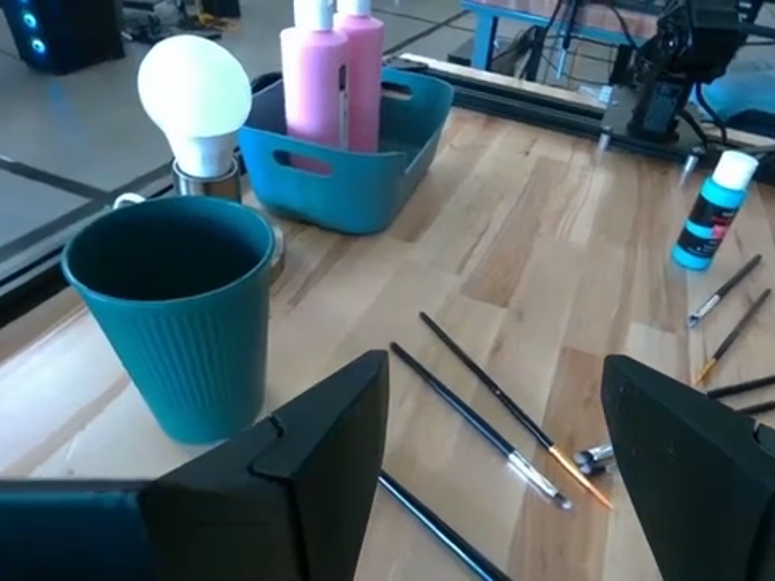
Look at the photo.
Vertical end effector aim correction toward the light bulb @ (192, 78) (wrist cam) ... Up.
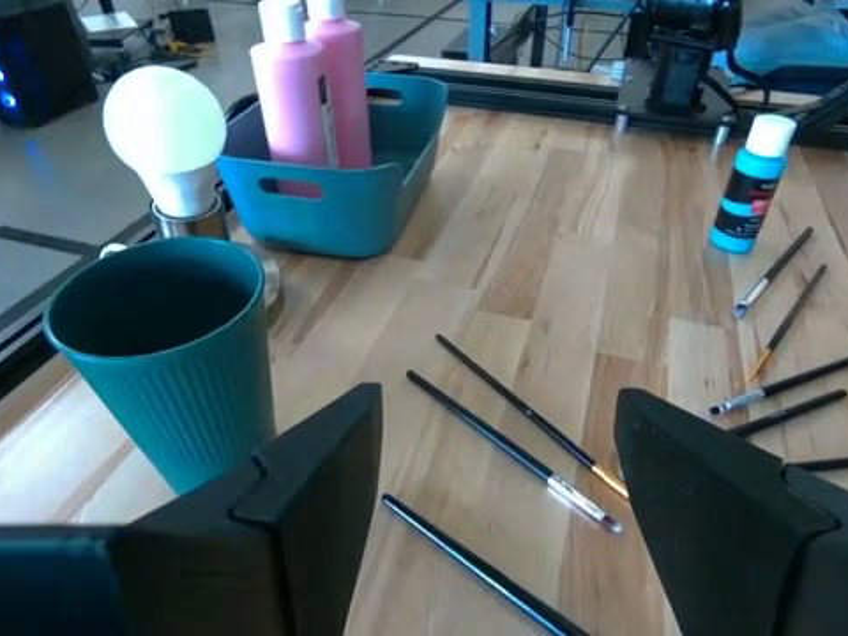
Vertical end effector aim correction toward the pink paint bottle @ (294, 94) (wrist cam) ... Up.
